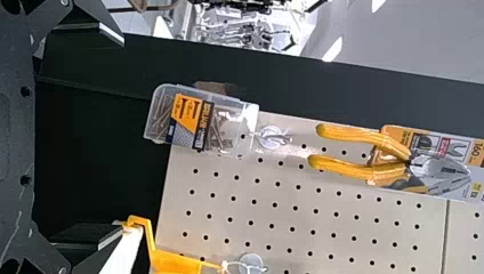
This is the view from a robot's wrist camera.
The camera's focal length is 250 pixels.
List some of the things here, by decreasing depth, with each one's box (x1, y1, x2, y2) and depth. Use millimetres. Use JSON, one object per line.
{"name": "clear suction cup hook", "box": [256, 126, 292, 150], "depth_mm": 353}
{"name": "metal pegboard", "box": [443, 201, 484, 274], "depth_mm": 345}
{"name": "metal pegboard", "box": [156, 113, 446, 274], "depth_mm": 344}
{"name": "yellow-handled pliers", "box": [308, 123, 470, 193], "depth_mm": 260}

